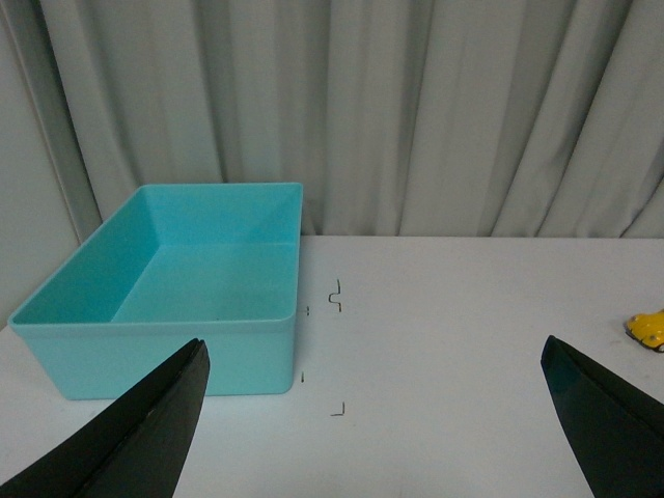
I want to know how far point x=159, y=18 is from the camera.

The estimated depth of point x=159, y=18 from the camera is 49.3 centimeters.

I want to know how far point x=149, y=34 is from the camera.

The estimated depth of point x=149, y=34 from the camera is 51.9 centimeters.

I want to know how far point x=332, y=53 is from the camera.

The estimated depth of point x=332, y=53 from the camera is 52.0 centimeters.

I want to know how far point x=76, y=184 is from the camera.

The estimated depth of point x=76, y=184 from the camera is 59.1 centimeters.

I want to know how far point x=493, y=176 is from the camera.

The estimated depth of point x=493, y=176 from the camera is 63.0 centimeters.

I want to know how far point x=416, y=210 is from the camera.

The estimated depth of point x=416, y=210 from the camera is 64.2 centimeters.

